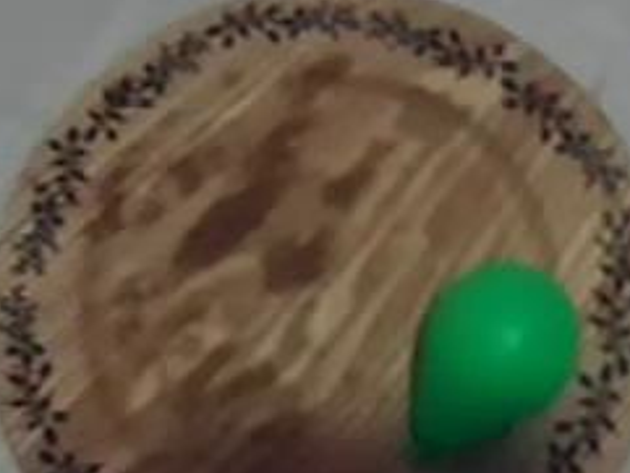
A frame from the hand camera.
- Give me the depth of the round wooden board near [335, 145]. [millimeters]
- 468mm
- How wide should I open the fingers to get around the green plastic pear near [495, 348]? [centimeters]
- 6.3cm
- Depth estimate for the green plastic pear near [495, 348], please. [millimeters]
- 380mm
